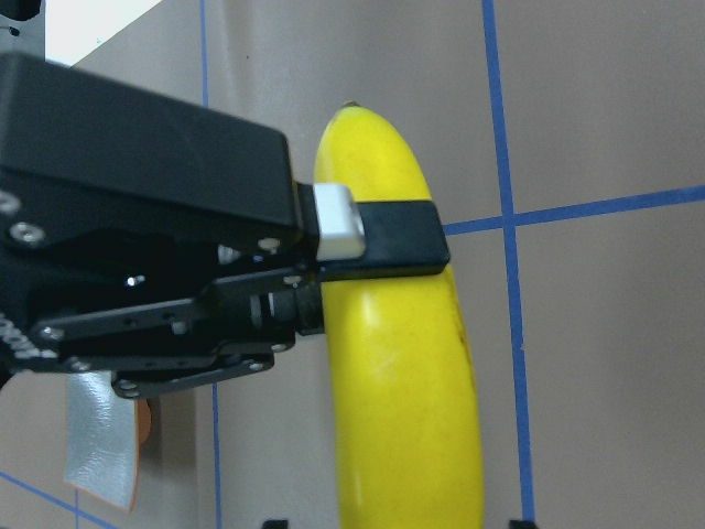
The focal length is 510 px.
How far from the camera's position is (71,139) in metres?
0.100

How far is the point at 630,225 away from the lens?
1.193ft

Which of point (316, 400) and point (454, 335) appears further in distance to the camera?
point (316, 400)

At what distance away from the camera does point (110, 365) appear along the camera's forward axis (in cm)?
15.7

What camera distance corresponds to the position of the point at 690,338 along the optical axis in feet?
1.115

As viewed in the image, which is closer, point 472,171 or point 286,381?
point 472,171

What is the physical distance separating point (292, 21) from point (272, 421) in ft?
1.504

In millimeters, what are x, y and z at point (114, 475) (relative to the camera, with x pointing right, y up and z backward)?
(-322, -288, -685)

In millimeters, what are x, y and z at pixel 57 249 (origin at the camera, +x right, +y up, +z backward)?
(-70, 3, -120)

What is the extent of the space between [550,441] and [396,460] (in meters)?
0.313

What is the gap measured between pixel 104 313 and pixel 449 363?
0.093m

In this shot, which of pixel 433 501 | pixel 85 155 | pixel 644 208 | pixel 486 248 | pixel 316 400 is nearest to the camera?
pixel 85 155

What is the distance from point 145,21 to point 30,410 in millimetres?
771

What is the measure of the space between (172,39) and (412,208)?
70.9 centimetres

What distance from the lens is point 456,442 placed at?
132mm

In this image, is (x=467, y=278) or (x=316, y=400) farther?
(x=316, y=400)

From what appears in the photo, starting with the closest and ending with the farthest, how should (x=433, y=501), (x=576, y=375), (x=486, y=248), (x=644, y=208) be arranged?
(x=433, y=501), (x=644, y=208), (x=576, y=375), (x=486, y=248)

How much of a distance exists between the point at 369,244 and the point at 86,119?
76 mm

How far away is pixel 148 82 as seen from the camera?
0.770 meters

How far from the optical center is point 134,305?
13.5 cm

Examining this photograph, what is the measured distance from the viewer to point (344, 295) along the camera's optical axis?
5.84 inches

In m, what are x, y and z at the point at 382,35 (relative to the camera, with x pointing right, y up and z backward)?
(0.030, 0.224, -0.501)

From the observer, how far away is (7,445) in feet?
3.533
